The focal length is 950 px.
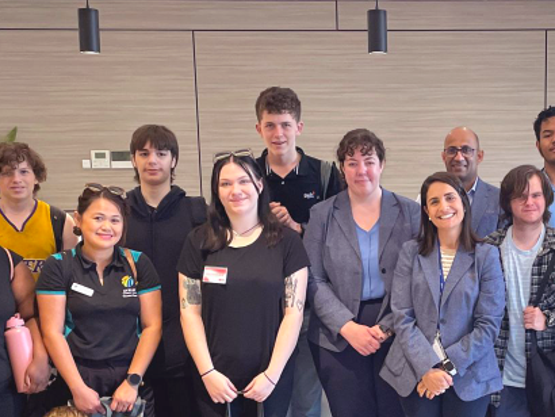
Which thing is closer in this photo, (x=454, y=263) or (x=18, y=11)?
(x=454, y=263)

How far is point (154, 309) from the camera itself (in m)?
3.66

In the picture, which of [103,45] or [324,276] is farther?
[103,45]

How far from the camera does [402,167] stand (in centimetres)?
763

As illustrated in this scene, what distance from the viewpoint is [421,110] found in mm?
7619

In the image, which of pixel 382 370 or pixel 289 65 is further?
pixel 289 65

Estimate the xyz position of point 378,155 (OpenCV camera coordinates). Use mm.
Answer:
(391, -204, 3709)

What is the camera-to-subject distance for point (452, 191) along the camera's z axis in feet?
11.4

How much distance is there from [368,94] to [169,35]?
1.57 metres

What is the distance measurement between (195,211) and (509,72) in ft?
14.2

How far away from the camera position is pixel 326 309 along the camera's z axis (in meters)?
3.69

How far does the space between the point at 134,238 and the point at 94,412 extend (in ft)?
2.43

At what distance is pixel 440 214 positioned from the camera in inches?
136

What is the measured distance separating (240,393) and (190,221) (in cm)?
75

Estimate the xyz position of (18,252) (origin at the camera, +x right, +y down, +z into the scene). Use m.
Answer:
(-1.02, 0.19, 4.00)

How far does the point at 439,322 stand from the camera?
11.4ft

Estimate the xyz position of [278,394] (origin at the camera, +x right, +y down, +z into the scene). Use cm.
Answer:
(0, 73, 370)

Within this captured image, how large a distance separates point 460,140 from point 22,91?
4.58 metres

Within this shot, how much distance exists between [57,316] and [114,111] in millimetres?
4335

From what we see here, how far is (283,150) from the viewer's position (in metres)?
4.03

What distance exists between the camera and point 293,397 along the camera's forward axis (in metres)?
4.18
